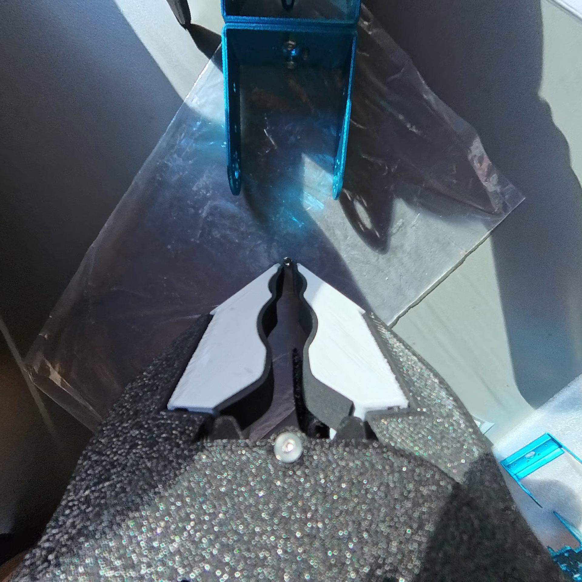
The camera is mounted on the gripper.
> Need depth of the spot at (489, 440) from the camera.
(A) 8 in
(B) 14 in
(A)
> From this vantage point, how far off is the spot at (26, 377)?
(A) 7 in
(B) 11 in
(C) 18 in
(A)
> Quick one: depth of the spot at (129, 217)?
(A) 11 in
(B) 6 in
(B)
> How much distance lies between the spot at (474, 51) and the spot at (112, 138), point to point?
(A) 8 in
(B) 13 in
(A)
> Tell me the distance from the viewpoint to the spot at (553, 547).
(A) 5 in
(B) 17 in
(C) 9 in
(C)
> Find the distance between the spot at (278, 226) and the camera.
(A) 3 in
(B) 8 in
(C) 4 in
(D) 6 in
(D)
